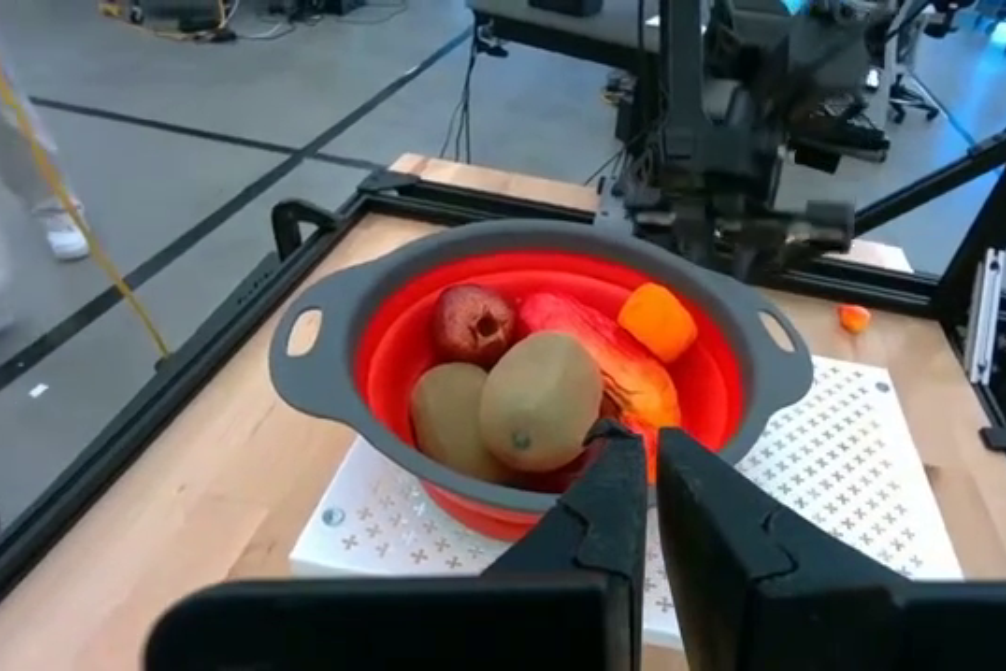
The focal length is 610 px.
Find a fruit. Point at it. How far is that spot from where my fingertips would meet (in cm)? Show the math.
Where the fingertips would meet: pixel (646, 449), depth ~ 11.0 cm
Fruit: pixel (541, 395), depth ~ 23.6 cm
Forward = object depth - fingertip depth = 23.6 - 11.0 = 12.6 cm
Right of the fingertips ~ -2.9 cm
Down from the fingertips ~ 0.1 cm
Straight-line distance = sqrt(forward**2 + right**2 + down**2) = sqrt(12.6**2 + (-2.9)**2 + 0.1**2) = 12.9 cm
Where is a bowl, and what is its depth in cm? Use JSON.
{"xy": [741, 376], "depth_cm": 28.8}
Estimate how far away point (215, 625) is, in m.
0.036
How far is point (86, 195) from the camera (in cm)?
215.2
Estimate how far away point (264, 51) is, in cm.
349.5
